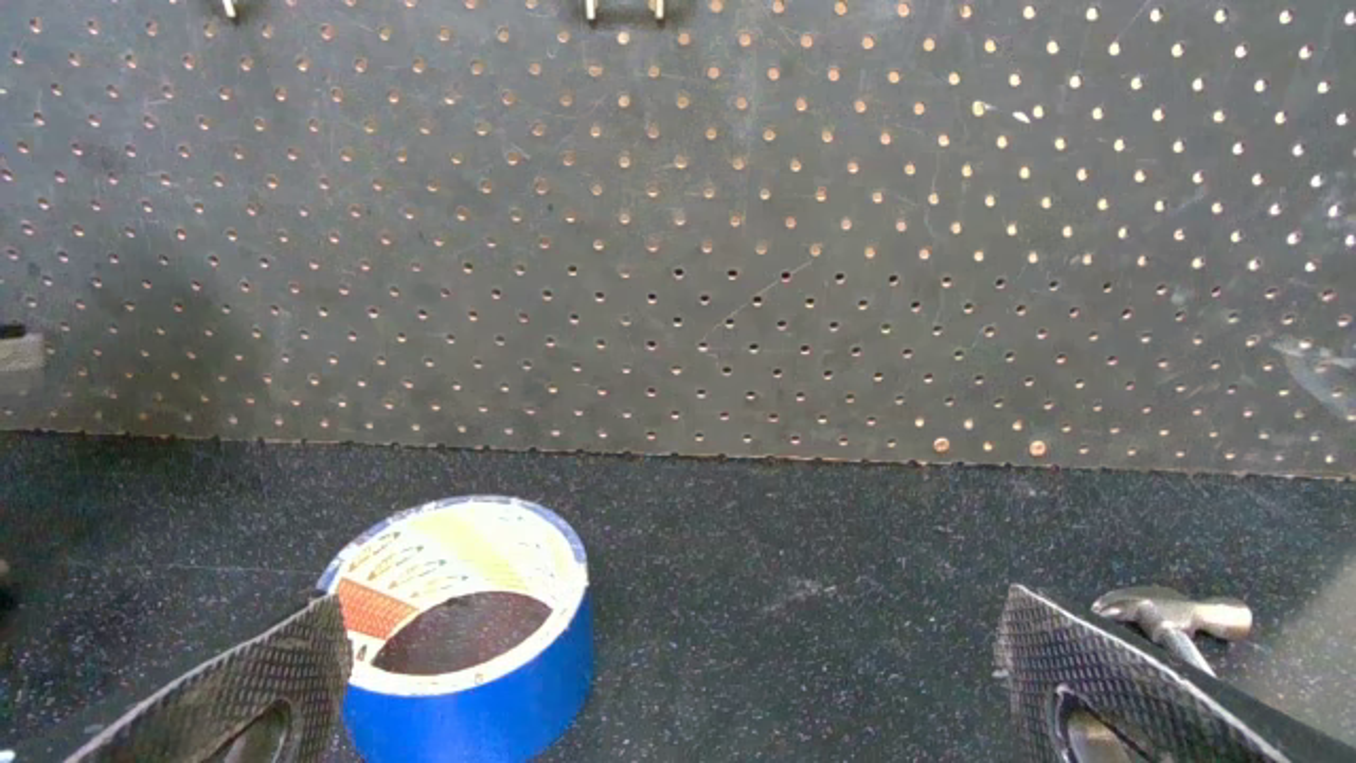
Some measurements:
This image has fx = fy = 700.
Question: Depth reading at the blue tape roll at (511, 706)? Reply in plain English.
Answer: The depth is 0.218 m.

